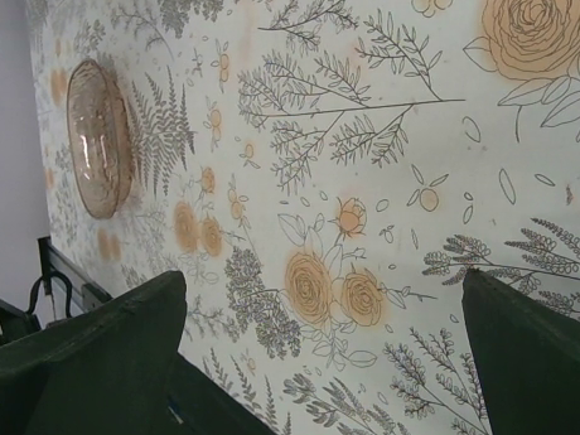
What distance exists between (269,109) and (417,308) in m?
0.136

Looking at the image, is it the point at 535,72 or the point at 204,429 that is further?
the point at 204,429

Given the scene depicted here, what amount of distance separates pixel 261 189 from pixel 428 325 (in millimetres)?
130

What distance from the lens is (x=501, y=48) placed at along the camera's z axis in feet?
0.533

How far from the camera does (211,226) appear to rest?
349mm

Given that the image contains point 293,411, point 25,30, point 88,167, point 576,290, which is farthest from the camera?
point 25,30

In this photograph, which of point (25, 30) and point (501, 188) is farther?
point (25, 30)

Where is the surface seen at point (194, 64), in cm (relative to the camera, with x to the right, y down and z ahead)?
(-6.3, -10.2, 33.6)

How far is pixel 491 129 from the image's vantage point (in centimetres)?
17.0

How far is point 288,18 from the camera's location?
0.824 ft

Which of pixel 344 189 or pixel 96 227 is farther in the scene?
pixel 96 227

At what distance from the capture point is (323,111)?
24.0 centimetres

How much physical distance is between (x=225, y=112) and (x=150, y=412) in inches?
8.74

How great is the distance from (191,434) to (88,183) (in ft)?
0.895

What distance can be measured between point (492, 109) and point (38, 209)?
0.769m

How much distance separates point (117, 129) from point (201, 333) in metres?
0.194

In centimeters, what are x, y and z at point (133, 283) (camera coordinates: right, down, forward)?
(-15.3, 6.4, 49.8)

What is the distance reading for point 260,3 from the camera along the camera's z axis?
10.55 inches

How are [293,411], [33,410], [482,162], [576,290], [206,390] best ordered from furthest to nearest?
[206,390] > [293,411] > [482,162] > [576,290] > [33,410]

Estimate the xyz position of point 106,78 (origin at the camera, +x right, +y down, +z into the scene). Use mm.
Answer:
(-152, -116, 424)

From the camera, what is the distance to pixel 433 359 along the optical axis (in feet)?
0.673

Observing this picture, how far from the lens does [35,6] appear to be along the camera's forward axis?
650 mm

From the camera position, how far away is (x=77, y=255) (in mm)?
661
